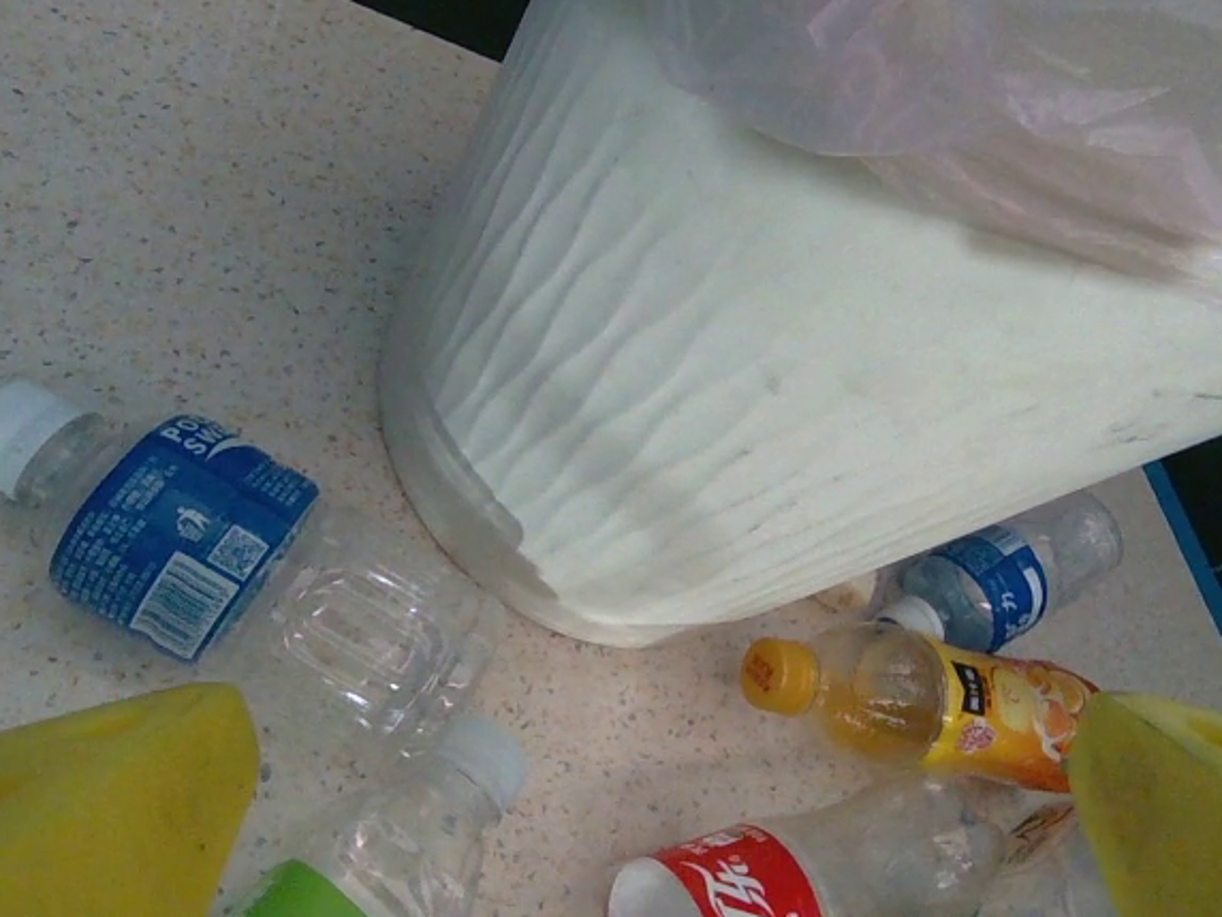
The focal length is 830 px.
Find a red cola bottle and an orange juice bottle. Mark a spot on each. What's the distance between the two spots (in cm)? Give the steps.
Red cola bottle: at (800, 888), depth ≈ 27.4 cm
Orange juice bottle: at (938, 695), depth ≈ 35.9 cm
Gap across the image ≈ 8.4 cm
Depth gap = 35.9 - 27.4 = 8.5 cm
Total distance = √(gap across the image² + depth gap²) = √(8.4² + 8.5²) = 12.0 cm
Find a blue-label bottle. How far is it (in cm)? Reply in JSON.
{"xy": [169, 535], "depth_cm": 22.4}
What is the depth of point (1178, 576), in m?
0.672
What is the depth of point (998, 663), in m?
0.400
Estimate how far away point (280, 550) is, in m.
0.239
